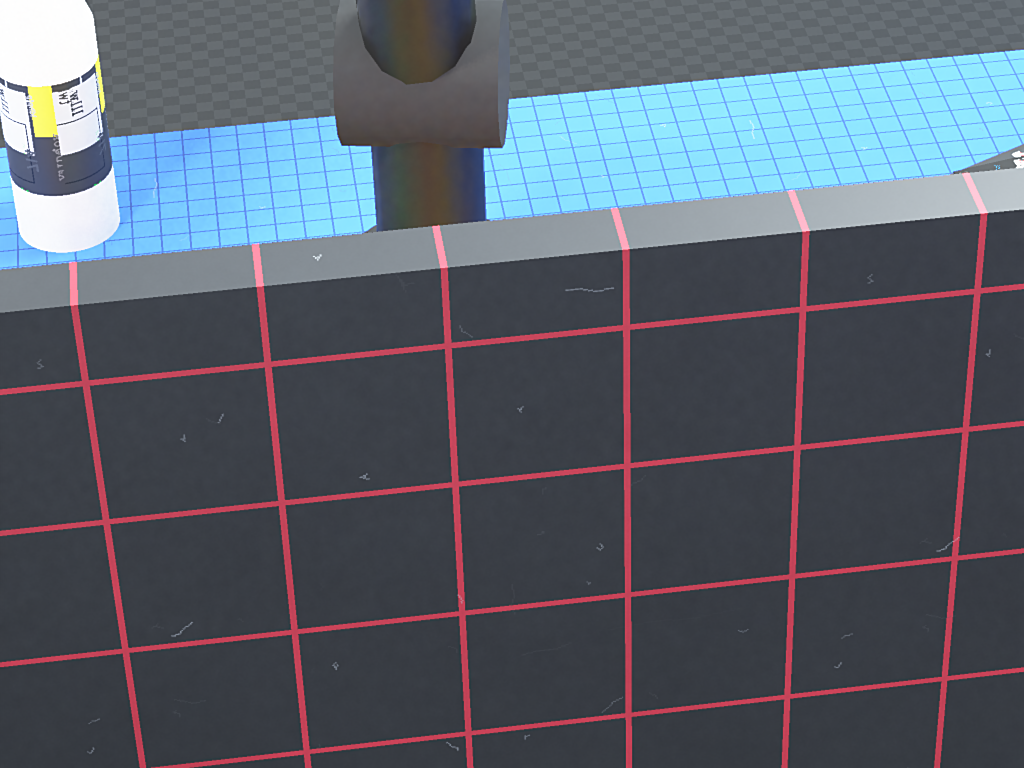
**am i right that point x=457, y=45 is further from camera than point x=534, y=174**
No.

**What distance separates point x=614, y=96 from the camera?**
~1.85 meters.

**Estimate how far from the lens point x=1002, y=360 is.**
~0.84 meters.

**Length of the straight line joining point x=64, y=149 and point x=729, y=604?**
~0.89 meters.

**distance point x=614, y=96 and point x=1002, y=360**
~1.03 meters.

